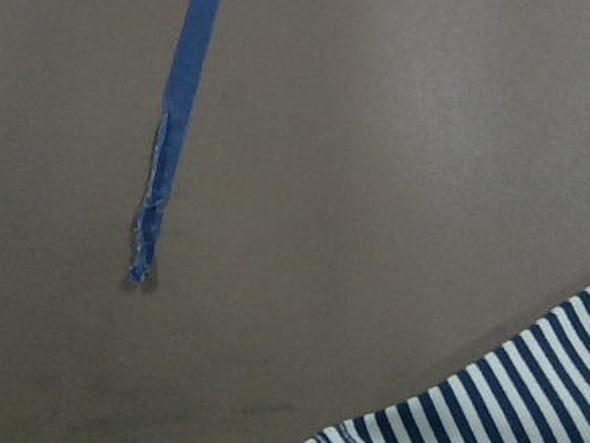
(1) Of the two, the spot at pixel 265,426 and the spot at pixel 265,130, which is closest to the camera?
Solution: The closer one is the spot at pixel 265,426.
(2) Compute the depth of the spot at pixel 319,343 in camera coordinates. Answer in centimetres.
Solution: 21.2 cm or so.
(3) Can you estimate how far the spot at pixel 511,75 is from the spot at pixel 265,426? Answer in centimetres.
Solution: Around 13.8 cm, point to point.
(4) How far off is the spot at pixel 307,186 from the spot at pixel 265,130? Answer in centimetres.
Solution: The distance is about 2.3 cm.
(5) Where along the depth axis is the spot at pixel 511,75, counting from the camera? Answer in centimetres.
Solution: Its depth is about 24.8 cm.
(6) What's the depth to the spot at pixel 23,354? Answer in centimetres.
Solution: Maybe 20.7 cm.
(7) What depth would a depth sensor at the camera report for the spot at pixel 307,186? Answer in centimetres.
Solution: Maybe 22.9 cm.
